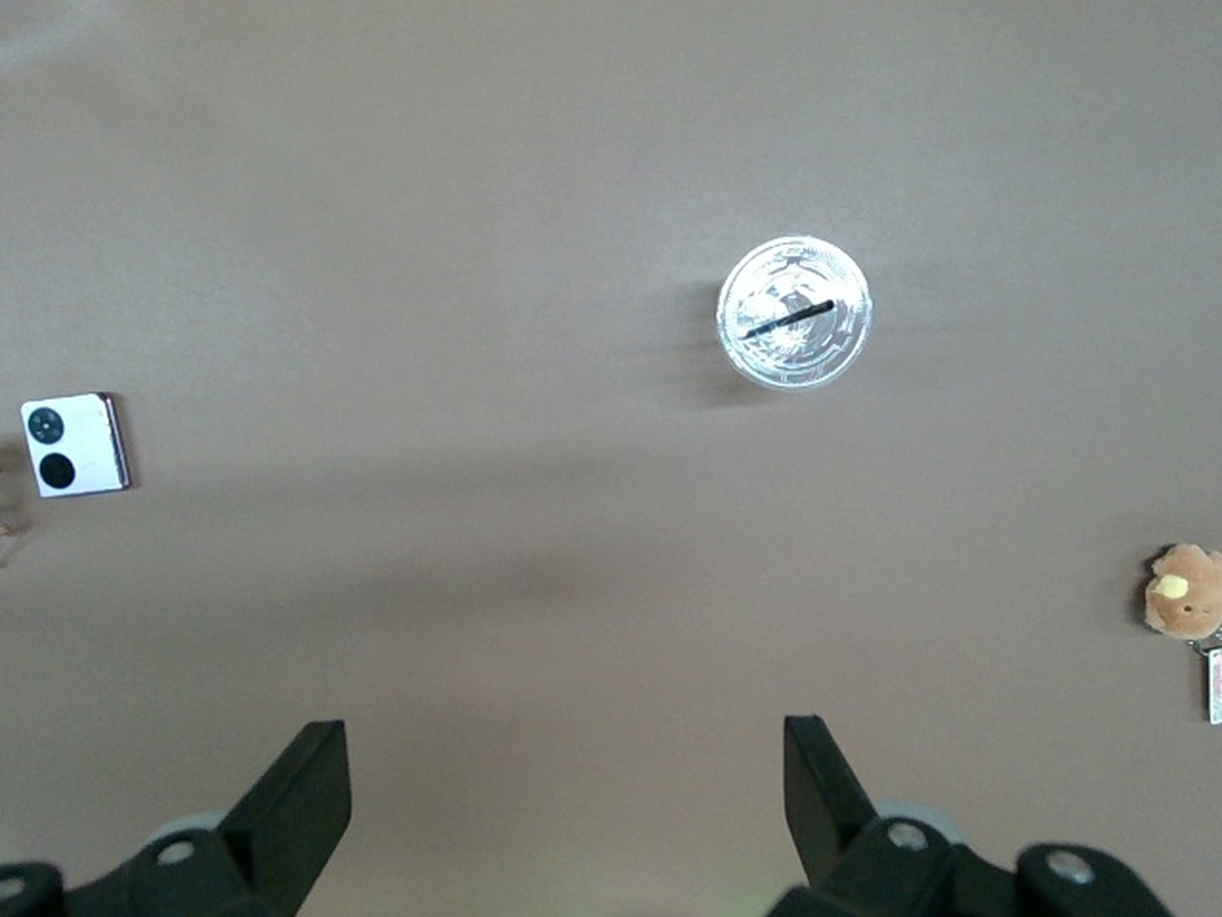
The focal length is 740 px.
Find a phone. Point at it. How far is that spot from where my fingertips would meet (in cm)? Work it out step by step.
Where the fingertips would meet: at (566, 730), depth ~ 16.4 cm
Phone: at (73, 438), depth ~ 63.2 cm
Forward = object depth - fingertip depth = 63.2 - 16.4 = 46.8 cm
Right of the fingertips ~ -45.8 cm
Down from the fingertips ~ -8.0 cm
Distance = sqrt(forward**2 + right**2 + down**2) = sqrt(46.8**2 + (-45.8)**2 + (-8.0)**2) = 66.0 cm
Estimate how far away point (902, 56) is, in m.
0.572
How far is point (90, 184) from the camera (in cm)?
61.7
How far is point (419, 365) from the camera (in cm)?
62.7
